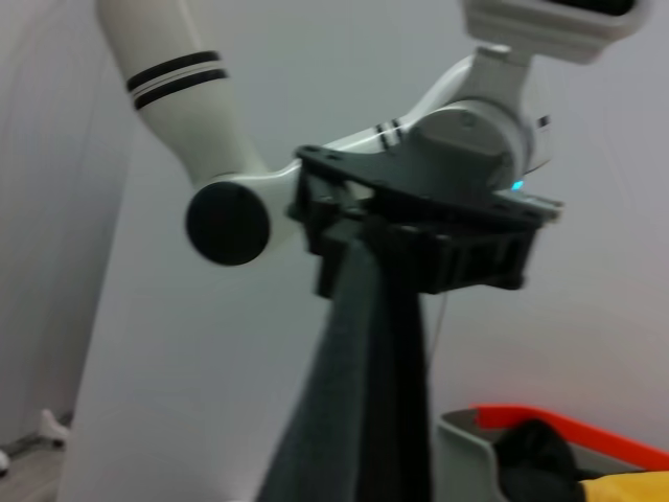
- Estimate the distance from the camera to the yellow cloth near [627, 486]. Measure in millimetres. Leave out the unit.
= 615
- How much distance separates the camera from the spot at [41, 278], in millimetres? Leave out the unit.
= 2183
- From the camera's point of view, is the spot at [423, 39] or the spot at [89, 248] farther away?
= spot at [89, 248]
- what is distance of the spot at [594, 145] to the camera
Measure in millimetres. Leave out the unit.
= 741
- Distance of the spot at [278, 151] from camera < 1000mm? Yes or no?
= yes
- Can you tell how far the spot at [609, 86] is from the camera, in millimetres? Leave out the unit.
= 741
